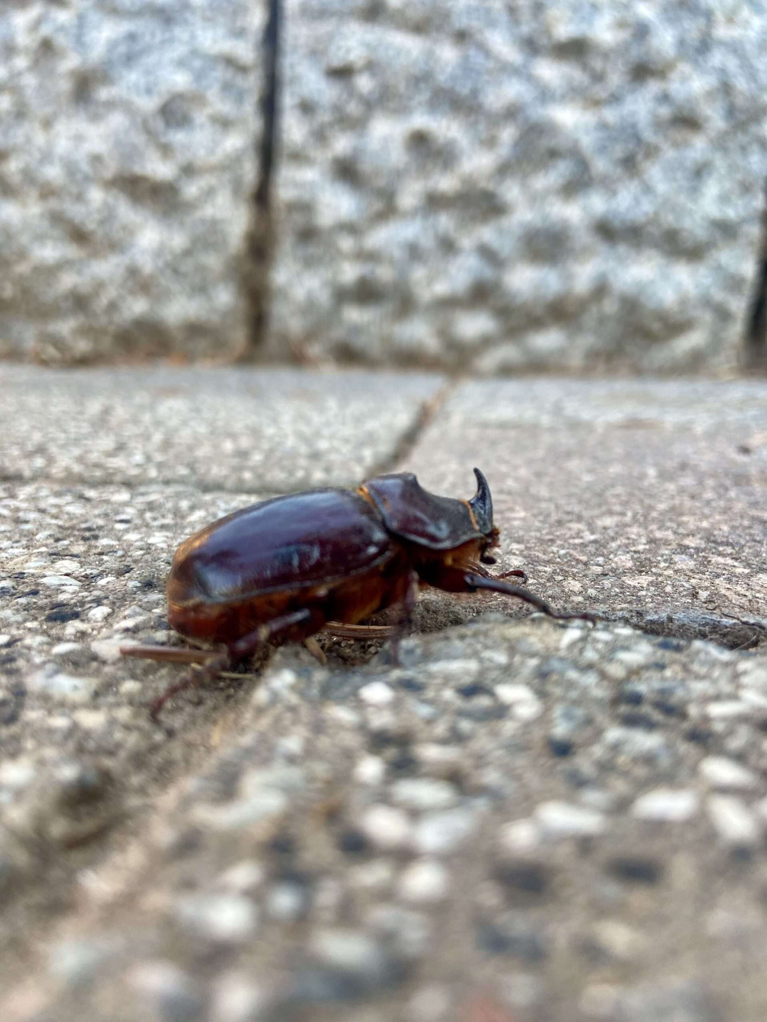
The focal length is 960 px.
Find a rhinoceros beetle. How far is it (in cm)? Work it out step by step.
Location: (325, 566)
Endpoints: (125, 648), (493, 525)
Size in the image = √((493 − 125)² + (648 − 525)²) = 388 px
Actual size ≈ 3.5 cm
Depth = focal length × actual size ÷ size in the image = 960 × 3.5 ÷ 388 = 8.7 cm
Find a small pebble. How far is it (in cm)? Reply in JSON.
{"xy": [219, 916], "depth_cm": 5.7}
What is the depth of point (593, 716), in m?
0.073
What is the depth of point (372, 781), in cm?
6.6
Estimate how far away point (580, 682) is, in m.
0.077
